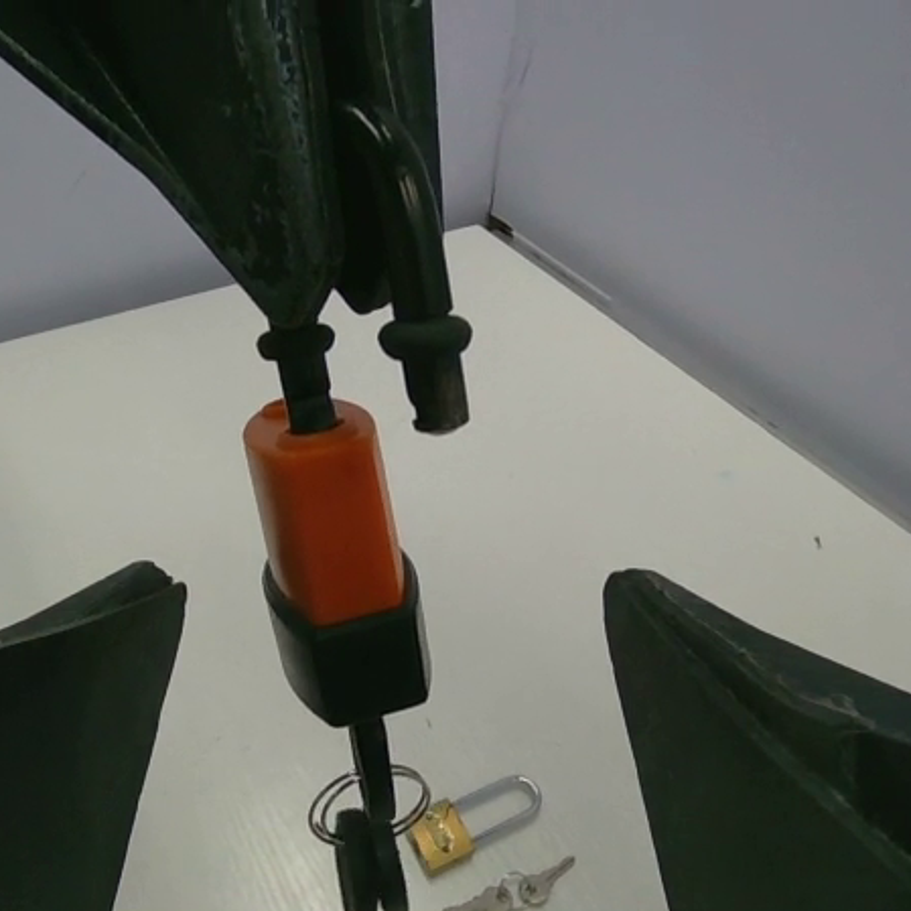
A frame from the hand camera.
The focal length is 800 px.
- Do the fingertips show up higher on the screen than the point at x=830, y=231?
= no
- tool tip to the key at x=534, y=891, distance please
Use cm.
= 31.1
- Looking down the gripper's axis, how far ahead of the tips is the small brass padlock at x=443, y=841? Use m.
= 0.037
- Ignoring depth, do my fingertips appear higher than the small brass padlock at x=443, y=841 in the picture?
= yes
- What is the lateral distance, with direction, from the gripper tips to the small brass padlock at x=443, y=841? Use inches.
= 0.9 right
